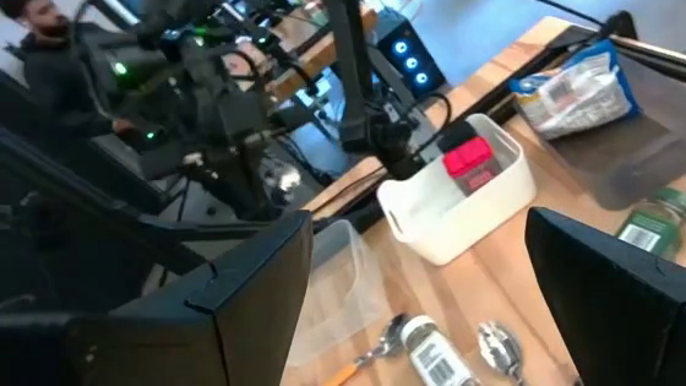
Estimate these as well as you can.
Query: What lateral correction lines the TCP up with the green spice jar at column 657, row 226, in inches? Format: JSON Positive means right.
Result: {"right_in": 9.6}
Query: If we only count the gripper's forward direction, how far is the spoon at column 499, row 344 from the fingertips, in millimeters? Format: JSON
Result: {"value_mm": 224}
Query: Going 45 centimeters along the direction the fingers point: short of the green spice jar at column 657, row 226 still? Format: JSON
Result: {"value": false}
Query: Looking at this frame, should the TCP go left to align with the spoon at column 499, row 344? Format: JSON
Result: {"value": false}
